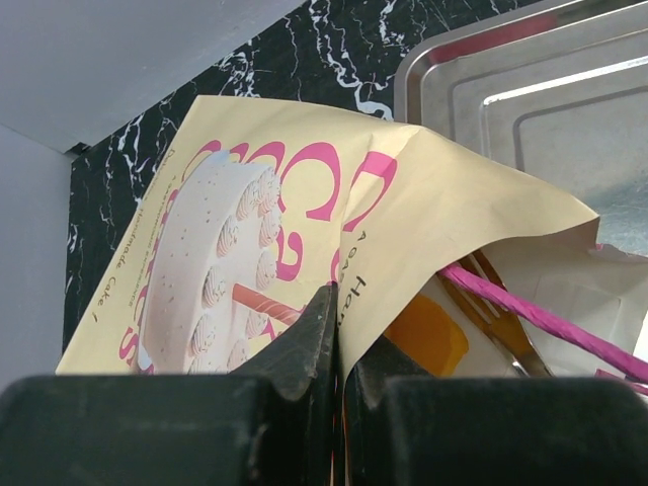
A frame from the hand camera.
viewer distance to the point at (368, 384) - 3.0 inches
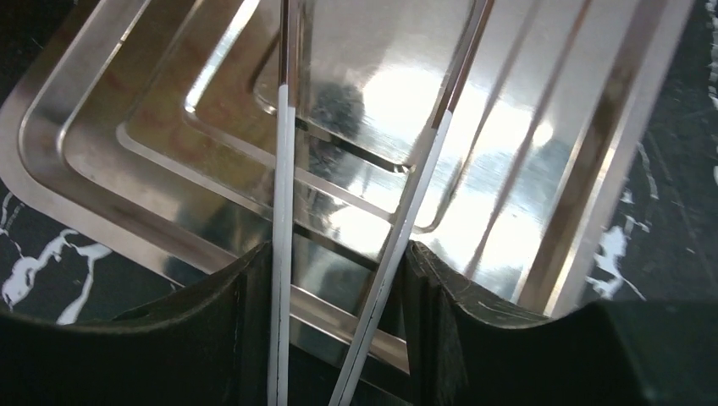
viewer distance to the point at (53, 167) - 6.4 inches
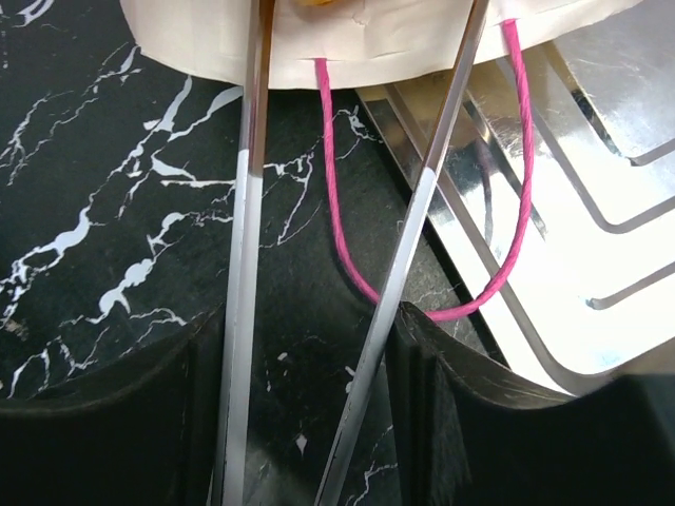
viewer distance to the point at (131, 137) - 7.9 inches
